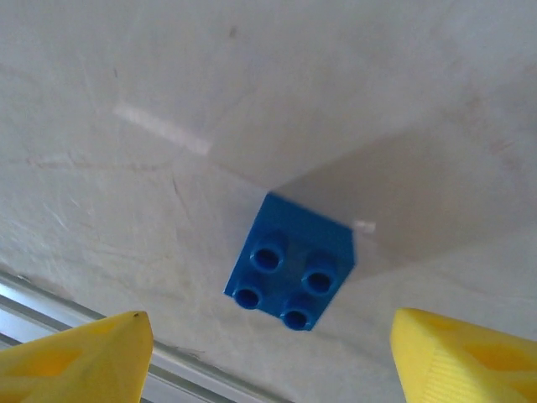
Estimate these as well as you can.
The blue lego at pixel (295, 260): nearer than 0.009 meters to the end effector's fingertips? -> no
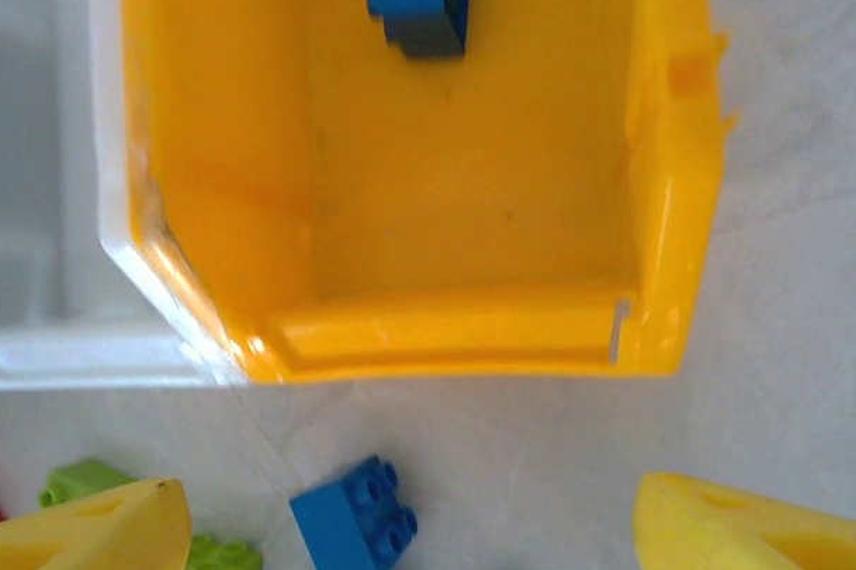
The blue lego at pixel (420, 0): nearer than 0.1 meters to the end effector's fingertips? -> no
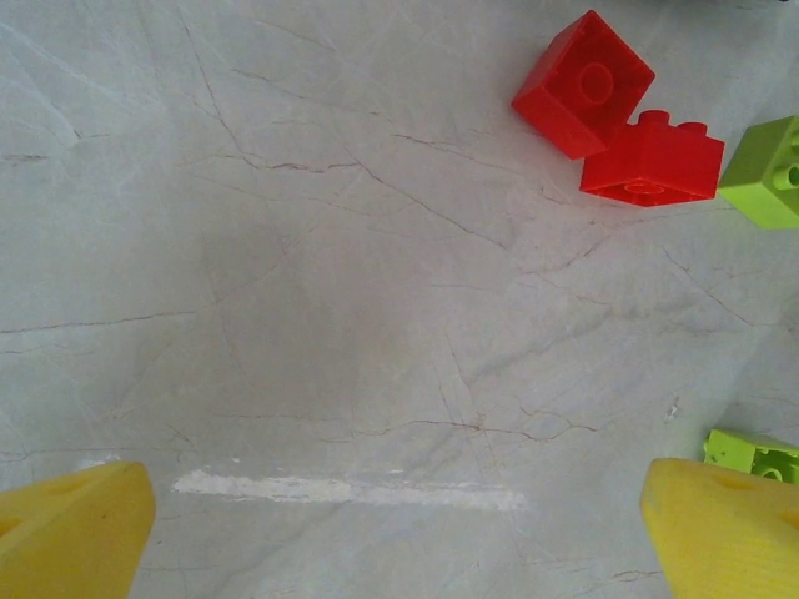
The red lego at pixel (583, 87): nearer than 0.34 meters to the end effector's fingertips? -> yes
